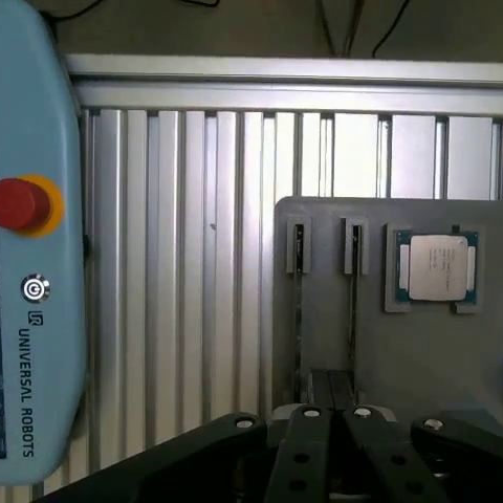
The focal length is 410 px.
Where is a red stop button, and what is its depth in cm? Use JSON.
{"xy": [17, 203], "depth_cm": 22.1}
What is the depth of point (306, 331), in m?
0.279
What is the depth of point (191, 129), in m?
0.284
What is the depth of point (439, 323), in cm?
27.9
